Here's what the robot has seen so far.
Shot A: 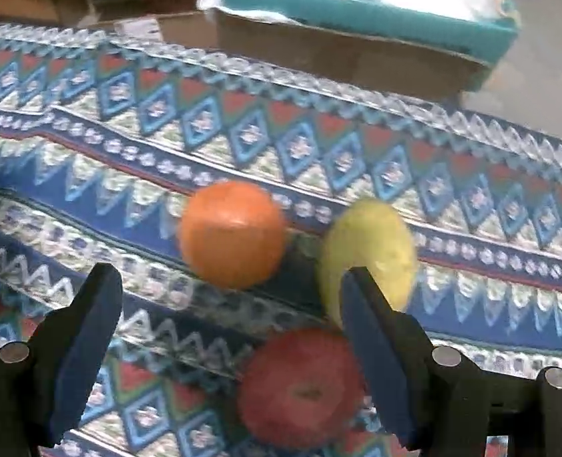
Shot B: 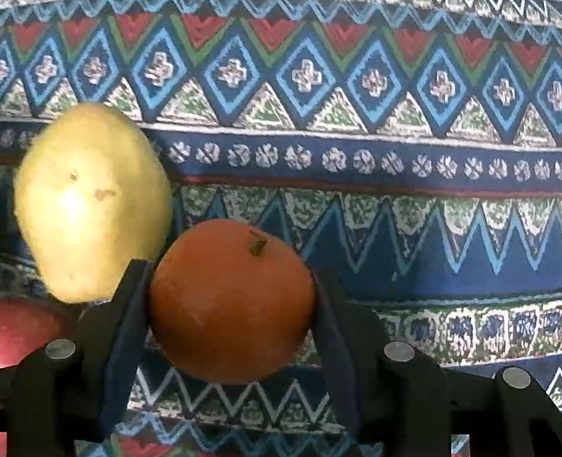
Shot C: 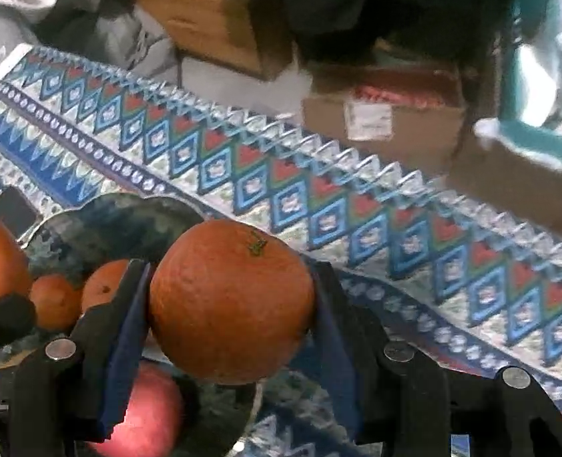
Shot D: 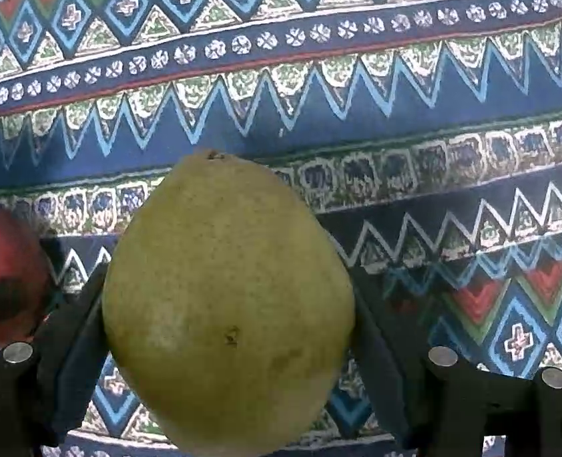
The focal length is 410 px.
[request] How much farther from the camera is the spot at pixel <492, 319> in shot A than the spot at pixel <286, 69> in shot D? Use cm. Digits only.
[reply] 7.6
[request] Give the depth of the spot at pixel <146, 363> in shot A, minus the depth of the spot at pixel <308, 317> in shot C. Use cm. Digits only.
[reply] 13.4
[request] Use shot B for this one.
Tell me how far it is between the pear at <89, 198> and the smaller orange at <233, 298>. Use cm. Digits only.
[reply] 6.5
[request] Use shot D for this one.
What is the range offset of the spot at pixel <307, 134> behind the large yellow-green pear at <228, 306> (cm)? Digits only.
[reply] 11.0
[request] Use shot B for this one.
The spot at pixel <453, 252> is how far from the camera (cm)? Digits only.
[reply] 18.0
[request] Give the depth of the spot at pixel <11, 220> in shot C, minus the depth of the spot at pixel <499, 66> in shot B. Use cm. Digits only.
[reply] 17.3
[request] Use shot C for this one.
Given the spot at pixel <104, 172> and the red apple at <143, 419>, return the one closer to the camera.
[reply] red apple at <143, 419>
